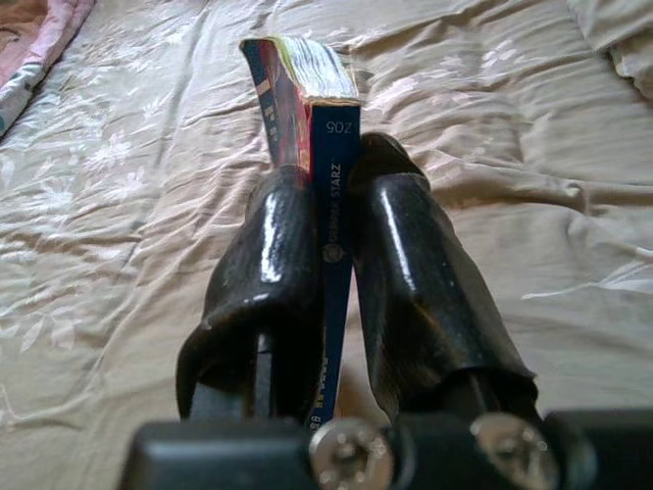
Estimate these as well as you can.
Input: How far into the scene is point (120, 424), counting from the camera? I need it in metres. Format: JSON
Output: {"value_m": 0.33}
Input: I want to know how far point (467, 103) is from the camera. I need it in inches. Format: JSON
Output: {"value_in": 17}
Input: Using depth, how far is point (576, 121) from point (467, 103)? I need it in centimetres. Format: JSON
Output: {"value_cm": 11}
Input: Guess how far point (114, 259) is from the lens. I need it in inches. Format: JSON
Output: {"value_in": 18}
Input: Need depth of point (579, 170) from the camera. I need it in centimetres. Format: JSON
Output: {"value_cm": 35}
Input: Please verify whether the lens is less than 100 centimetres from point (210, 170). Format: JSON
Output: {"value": true}
